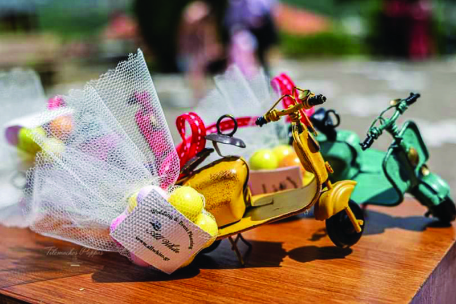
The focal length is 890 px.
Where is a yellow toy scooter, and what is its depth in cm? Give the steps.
Pixel: (277, 203)
Edge pixels: (183, 173), (359, 207)
Size in the image = √((359 - 183)² + (207 - 173)²) = 179 px
Real size ≈ 9.6 cm
Distance from the camera = focal length × real size / size in the image = 890 × 9.6 / 179 = 47.7 cm
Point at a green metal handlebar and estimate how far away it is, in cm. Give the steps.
Pixel: (389, 121)
Edge pixels: (361, 146), (418, 93)
Size in the image = √((418 - 361)² + (146 - 93)²) = 78 px
Real size ≈ 4.5 cm
Distance from the camera = focal length × real size / size in the image = 890 × 4.5 / 78 = 51.3 cm
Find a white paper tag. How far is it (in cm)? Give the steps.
Pixel: (159, 234)
Edge pixels: (123, 221), (199, 249)
Size in the image = √((199 - 123)² + (249 - 221)²) = 81 px
Real size ≈ 4.1 cm
Distance from the camera = focal length × real size / size in the image = 890 × 4.1 / 81 = 45.0 cm
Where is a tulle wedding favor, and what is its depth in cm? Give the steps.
Pixel: (115, 175)
Edge pixels: (73, 91), (167, 272)
Size in the image = √((167 - 73)² + (272 - 91)²) = 204 px
Real size ≈ 10.9 cm
Distance from the camera = focal length × real size / size in the image = 890 × 10.9 / 204 = 47.6 cm
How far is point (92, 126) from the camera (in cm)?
47.3
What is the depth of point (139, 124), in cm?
47.7
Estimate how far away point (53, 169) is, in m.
0.477
